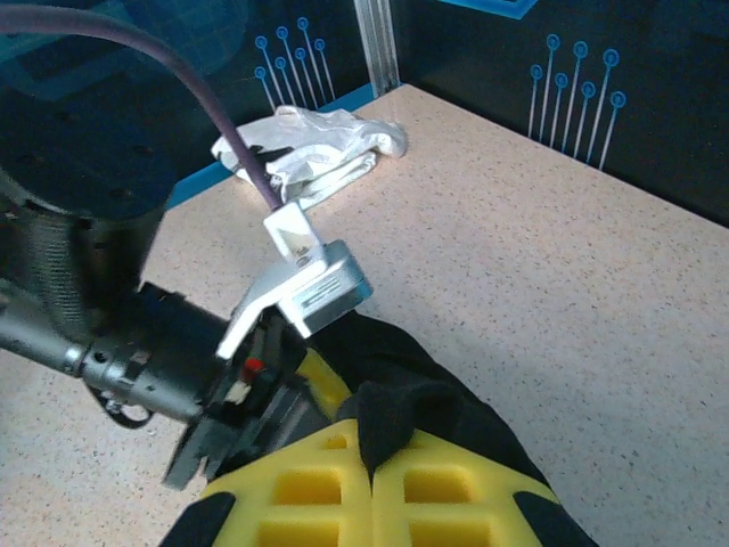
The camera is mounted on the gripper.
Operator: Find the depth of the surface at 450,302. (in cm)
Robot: 44.3
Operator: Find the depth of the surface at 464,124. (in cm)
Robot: 64.4
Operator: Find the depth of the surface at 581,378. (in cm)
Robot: 36.7
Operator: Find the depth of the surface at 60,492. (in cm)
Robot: 38.9
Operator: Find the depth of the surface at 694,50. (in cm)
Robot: 38.6
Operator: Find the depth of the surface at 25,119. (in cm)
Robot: 15.6
